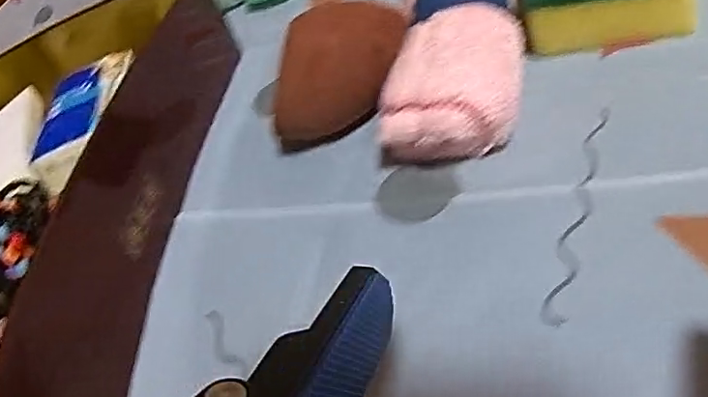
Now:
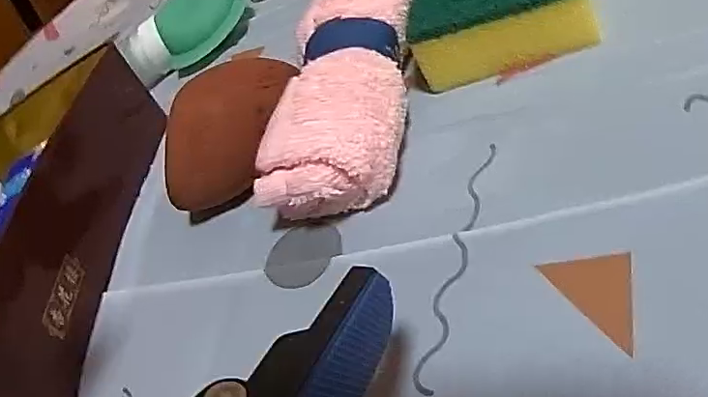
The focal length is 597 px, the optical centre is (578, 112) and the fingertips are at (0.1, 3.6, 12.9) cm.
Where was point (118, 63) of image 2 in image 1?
out of view
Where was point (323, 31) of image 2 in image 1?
out of view
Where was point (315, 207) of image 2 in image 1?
[437, 148]
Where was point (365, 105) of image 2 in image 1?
[499, 59]
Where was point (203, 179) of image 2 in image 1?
[317, 109]
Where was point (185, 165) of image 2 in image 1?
[299, 94]
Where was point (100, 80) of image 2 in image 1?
[182, 2]
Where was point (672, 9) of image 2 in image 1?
out of view
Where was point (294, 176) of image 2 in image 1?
[428, 115]
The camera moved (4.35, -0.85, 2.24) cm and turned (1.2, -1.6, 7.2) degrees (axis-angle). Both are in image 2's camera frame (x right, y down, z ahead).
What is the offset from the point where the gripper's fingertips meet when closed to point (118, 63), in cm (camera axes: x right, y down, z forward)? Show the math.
Match in image 1: out of view, so can't triangulate
Estimated depth ≈ 22.4 cm
Right of the camera ≈ -22.2 cm
Down from the camera ≈ -2.4 cm
Offset = (right, down, depth) - fingertips = (-22.2, -2.4, 22.4) - (0.1, 3.6, 12.9) = (-22.3, -6.0, 9.5) cm
Is that point where the fingertips would close? no
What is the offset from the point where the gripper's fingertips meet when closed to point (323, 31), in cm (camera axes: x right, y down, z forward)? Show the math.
Match in image 1: out of view, so can't triangulate
Estimated depth ≈ 21.3 cm
Right of the camera ≈ -9.8 cm
Down from the camera ≈ -3.1 cm
Offset = (right, down, depth) - fingertips = (-9.8, -3.1, 21.3) - (0.1, 3.6, 12.9) = (-9.9, -6.7, 8.4) cm
Is that point where the fingertips would close? no
